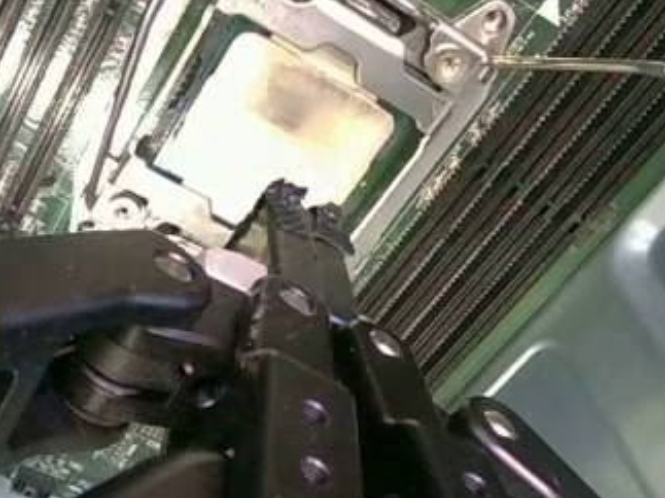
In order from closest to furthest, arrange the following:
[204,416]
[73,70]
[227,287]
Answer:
[204,416], [227,287], [73,70]

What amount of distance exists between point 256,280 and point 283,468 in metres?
0.053

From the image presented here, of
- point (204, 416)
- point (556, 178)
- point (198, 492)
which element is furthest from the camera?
point (556, 178)

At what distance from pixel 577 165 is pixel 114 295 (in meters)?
0.145

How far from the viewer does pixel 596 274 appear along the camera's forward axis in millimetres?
224

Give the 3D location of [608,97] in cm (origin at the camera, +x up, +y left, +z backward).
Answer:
(3.5, -6.4, -20.3)

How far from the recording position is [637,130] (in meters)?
0.208

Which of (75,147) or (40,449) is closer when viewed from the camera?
(40,449)

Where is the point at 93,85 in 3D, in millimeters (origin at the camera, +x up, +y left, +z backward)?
(38, 55, -186)

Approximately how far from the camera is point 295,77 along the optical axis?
0.606 ft

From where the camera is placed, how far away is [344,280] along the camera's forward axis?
149 millimetres

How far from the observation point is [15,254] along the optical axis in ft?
0.307

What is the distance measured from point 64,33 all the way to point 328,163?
67 millimetres

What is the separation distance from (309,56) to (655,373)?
10.6 cm

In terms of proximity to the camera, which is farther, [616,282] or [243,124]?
[616,282]

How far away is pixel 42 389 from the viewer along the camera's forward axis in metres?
0.102

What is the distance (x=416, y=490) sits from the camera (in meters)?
0.094

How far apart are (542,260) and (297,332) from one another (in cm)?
12.2

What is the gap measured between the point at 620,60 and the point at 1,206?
150 mm

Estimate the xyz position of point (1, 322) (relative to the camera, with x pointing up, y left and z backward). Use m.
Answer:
(-0.008, 0.035, -0.082)

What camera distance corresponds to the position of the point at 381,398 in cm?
11.1

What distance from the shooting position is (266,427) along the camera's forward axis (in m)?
0.084
